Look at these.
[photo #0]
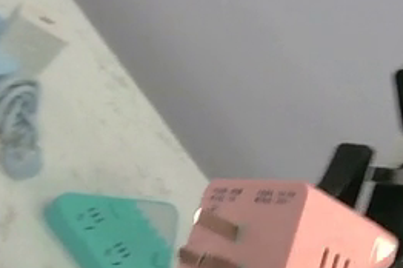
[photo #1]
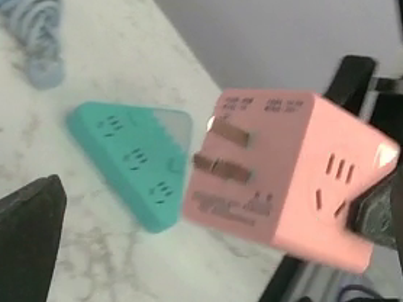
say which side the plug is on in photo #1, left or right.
Right.
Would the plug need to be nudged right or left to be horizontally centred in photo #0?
Left.
